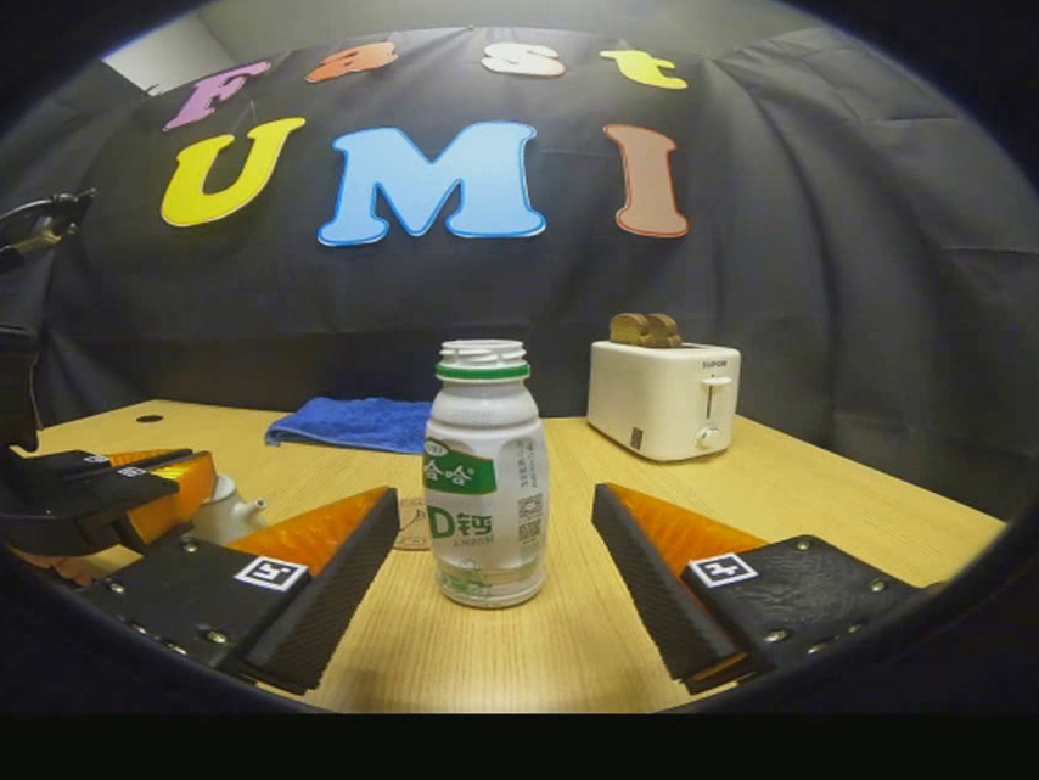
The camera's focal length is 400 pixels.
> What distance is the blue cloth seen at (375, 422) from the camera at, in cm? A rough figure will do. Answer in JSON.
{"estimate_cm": 53}
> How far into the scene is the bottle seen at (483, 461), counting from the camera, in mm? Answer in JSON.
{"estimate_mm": 161}
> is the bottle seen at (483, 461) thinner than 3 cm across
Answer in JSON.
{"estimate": false}
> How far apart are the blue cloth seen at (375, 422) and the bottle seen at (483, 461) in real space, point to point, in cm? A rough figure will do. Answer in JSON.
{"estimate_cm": 40}
